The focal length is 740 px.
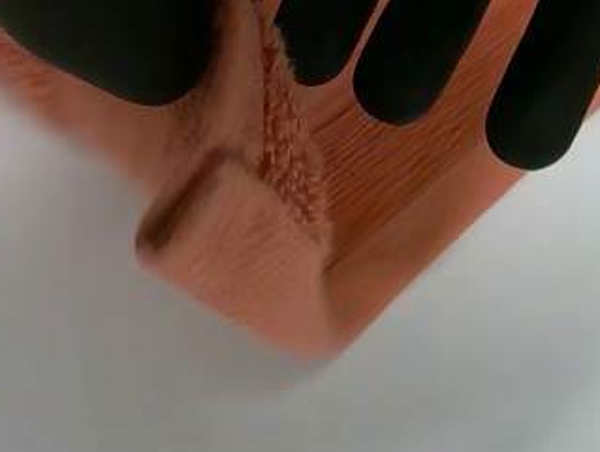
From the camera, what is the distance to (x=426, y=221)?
0.21 meters

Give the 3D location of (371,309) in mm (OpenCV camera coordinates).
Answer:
(19, 22, 203)

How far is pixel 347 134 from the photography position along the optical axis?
0.21 meters

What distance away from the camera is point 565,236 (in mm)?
222

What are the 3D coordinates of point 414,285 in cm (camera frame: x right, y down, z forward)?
(3.2, 1.6, 20.9)

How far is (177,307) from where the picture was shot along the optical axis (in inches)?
7.65

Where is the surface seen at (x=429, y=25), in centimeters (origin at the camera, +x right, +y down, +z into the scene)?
(2.4, -3.6, 13.1)

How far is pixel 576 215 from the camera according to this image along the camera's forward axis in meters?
0.22

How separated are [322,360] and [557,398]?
0.221ft

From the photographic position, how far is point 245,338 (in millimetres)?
196

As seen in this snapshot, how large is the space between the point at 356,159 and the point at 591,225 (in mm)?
75

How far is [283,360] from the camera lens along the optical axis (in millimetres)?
198

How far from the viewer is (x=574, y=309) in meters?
0.22

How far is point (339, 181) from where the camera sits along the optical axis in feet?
0.69
